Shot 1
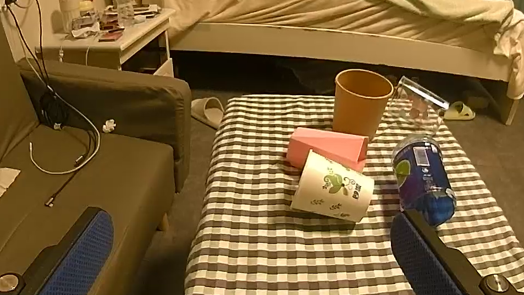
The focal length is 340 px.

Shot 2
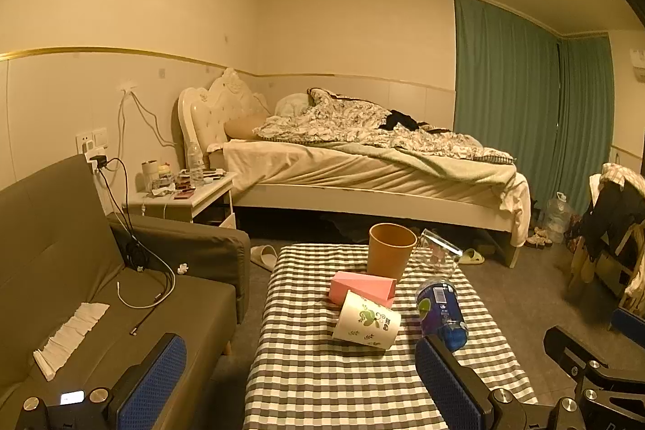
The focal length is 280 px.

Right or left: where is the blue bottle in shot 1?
right
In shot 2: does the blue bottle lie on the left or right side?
right
